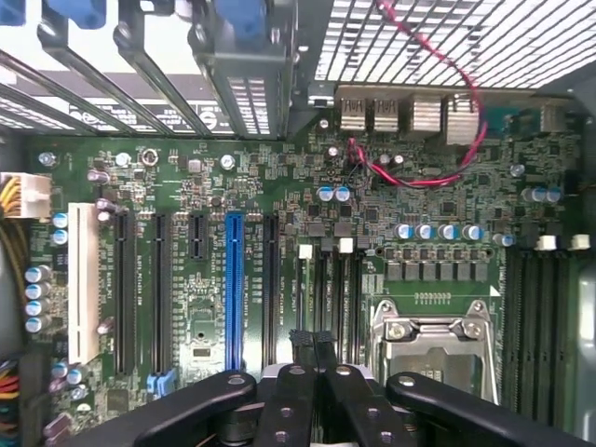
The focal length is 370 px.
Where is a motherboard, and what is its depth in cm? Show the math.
Location: (182, 253)
Endpoints: (30, 284), (510, 255)
Size in pixels = sqrt((510 - 30)^2 + (284 - 255)^2) = 481 px
Actual size: about 27.4 cm
Distance = focal length * actual size / size in pixels = 370 * 27.4 / 481 = 21.1 cm
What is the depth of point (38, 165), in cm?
20.4
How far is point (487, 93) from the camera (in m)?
0.182
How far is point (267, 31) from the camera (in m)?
0.100
